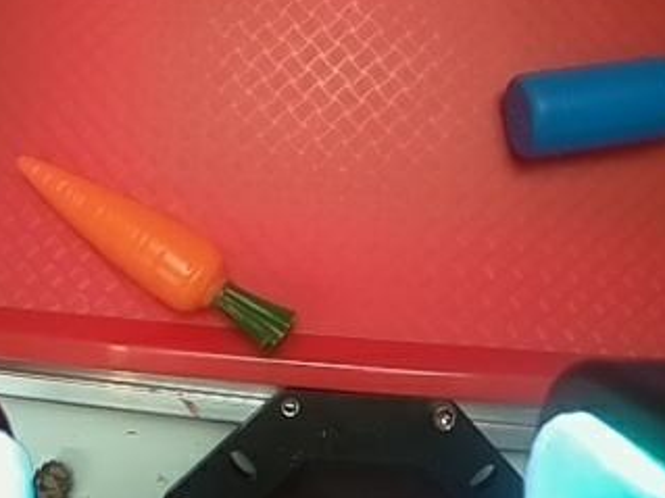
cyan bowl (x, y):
Not visible
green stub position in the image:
(257, 317)
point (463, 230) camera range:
0.294 m
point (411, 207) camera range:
0.292 m
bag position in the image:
No bag in view
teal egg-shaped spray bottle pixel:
Not in frame
